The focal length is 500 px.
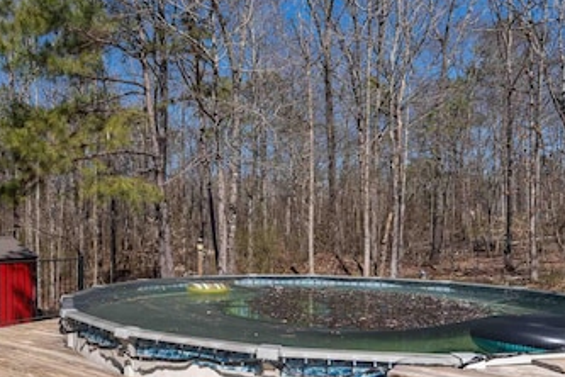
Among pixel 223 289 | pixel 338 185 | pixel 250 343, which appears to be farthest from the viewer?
pixel 338 185

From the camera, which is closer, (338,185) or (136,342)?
(136,342)

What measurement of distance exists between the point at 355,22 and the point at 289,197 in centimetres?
676

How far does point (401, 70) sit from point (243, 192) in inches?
275

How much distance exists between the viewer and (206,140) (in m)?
10.6

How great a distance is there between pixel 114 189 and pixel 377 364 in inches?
264

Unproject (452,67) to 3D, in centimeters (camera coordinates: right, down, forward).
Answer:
(464, -338, 1570)

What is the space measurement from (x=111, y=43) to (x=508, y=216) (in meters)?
11.4

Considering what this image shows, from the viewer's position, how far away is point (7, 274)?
20.7ft

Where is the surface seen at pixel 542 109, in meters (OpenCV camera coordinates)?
(7.46, -2.23, 16.71)

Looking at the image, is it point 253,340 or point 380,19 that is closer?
point 253,340

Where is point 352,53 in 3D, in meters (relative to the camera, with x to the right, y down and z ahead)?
(1.64, -3.41, 13.67)

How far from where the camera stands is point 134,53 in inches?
385

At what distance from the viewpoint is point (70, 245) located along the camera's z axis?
13.9m

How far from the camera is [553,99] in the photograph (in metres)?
14.7

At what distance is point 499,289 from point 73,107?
7.67m

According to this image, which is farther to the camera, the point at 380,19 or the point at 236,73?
the point at 380,19

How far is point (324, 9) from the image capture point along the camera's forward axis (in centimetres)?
1236

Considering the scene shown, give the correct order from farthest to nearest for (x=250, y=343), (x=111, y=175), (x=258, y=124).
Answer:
(x=258, y=124) → (x=111, y=175) → (x=250, y=343)

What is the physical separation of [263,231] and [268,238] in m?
0.35

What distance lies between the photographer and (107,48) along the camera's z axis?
31.1ft

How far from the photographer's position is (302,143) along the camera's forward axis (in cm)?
1597

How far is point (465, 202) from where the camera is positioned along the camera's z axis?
21.3 metres
